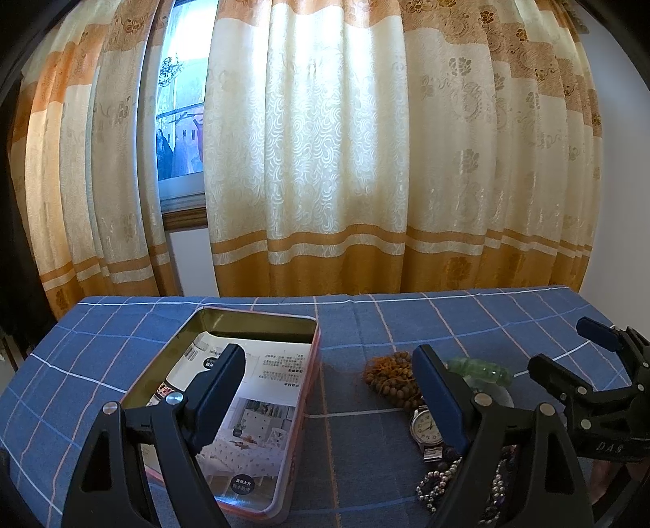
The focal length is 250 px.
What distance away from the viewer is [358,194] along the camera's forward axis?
2.272 feet

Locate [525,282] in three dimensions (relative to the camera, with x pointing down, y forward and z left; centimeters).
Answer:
(0.9, 87.5, -89.7)

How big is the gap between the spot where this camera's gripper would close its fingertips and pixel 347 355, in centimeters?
15.3

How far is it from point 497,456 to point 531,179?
107.3 centimetres

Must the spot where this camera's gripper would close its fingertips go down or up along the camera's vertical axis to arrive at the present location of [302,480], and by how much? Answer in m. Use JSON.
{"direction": "down", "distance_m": 0.117}

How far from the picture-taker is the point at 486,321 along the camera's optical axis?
32.0 centimetres

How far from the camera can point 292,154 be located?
1.845ft

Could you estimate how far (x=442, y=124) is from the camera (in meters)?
0.564

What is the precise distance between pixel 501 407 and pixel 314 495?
15.1 cm

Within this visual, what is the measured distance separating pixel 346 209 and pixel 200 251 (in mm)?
477

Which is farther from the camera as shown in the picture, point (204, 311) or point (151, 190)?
point (151, 190)

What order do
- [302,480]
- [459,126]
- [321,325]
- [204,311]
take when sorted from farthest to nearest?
[459,126], [321,325], [204,311], [302,480]

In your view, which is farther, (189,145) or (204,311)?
(189,145)

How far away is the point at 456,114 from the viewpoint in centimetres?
55.0

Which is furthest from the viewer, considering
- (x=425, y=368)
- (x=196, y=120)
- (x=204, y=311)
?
(x=196, y=120)

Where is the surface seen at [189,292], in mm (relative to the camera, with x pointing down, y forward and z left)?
(43, 792, 489)

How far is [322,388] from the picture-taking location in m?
0.233

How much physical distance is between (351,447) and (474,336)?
0.736ft

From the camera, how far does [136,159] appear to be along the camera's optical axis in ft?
1.530

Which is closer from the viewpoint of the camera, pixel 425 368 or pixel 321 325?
pixel 425 368

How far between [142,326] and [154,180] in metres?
0.513

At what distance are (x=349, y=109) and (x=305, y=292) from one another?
1.754 ft

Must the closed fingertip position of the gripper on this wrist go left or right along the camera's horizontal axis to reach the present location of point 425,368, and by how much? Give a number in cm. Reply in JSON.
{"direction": "right", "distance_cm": 4.2}

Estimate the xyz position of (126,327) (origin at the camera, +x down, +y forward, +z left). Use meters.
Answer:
(0.071, 0.285, 0.306)

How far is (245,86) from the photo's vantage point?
486mm

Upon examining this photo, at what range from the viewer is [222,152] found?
53.1cm

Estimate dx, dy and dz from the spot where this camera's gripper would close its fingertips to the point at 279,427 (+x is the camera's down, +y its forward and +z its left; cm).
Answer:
(9.3, 5.8, 4.2)
